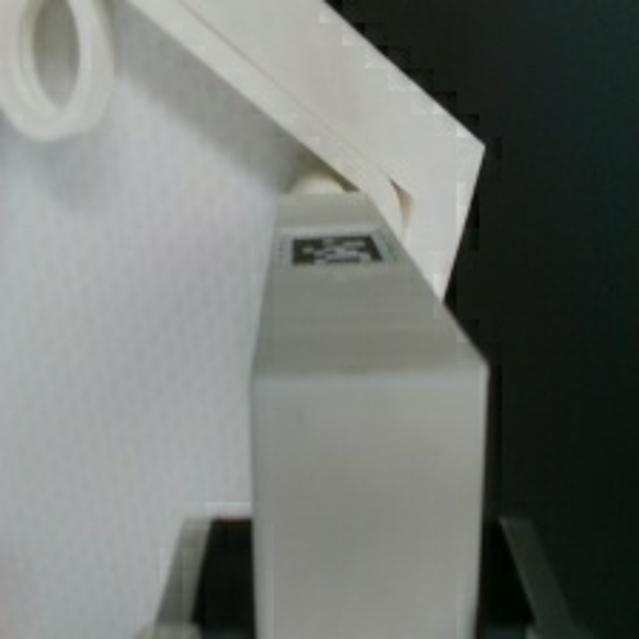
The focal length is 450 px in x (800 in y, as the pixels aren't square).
Work out how far the spot at pixel <497, 472> is from the camera's viewpoint. (in millimetres) A rough figure will do. Answer in JSON.

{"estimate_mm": 217}

Roughly how far is the spot at pixel <38, 115> from the spot at pixel <443, 226> in the actual scene (millimetres)? A rough figure will do. Answer in JSON.

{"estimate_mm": 145}

Let me know the depth of the spot at pixel <38, 115>. (in millimetres) A rough figure will do. Answer in JSON.

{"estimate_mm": 155}

I'd like to know the distance between the spot at pixel <295, 118> and the spot at pixel <246, 52>. (in millimetres) A rough figure will do. Answer in JSON.

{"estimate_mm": 20}

Range to the spot at pixel <437, 283> (millimetres)? A rough figure will do. Answer in JSON.

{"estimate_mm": 172}

Give me the depth of the spot at pixel <443, 226>. (in millimetres) A rough figure will do. Answer in JSON.

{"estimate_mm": 169}

